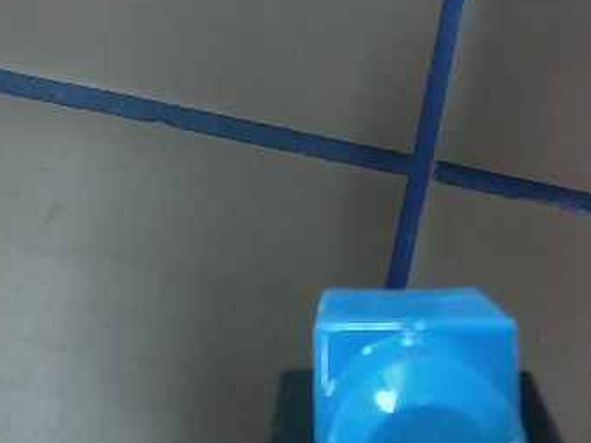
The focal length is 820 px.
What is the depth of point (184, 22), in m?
0.373
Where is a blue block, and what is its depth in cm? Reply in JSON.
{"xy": [417, 426], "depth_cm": 12.0}
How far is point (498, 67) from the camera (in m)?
0.390
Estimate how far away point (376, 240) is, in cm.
37.9
